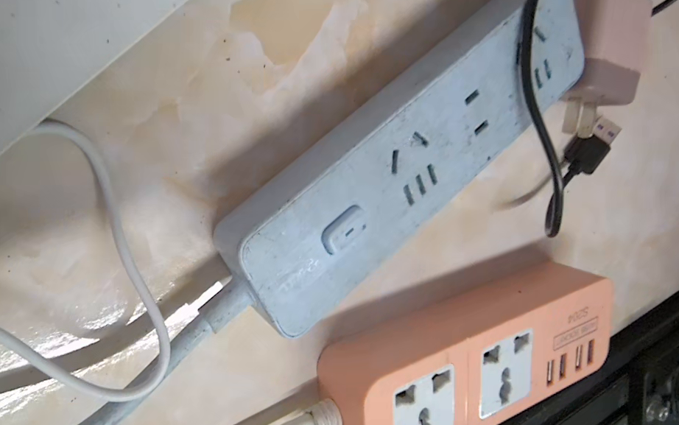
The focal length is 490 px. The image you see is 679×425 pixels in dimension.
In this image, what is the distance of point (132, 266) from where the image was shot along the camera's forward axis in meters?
0.149

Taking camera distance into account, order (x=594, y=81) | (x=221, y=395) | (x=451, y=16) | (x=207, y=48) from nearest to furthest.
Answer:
(x=207, y=48) → (x=221, y=395) → (x=451, y=16) → (x=594, y=81)

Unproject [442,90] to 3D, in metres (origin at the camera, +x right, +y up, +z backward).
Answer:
(0.034, 0.040, -0.192)

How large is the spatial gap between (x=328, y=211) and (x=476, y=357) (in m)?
0.101

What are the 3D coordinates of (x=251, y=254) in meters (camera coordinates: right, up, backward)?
(-0.029, -0.013, -0.155)

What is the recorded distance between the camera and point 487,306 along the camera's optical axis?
24.9 cm

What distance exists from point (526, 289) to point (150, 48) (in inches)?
8.03

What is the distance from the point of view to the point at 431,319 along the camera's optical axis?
0.778 feet

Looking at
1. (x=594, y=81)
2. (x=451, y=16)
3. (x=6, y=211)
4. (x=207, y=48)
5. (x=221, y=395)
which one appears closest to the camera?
(x=6, y=211)

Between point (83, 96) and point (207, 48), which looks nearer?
point (83, 96)

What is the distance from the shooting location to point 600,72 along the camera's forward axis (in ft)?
0.820

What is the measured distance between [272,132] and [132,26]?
63 mm

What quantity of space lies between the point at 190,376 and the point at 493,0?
0.630 feet

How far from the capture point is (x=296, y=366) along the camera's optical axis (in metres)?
0.207

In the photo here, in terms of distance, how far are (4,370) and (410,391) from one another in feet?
0.503

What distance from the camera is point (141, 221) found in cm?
15.7

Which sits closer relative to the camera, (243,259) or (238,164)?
(243,259)

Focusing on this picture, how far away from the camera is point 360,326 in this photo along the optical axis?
225 mm

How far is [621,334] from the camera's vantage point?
14.40 inches

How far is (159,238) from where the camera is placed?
0.531 ft

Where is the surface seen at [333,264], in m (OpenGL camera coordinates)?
(-0.004, -0.017, -0.175)

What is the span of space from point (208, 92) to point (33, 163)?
0.200ft

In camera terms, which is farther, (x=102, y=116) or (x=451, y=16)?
(x=451, y=16)
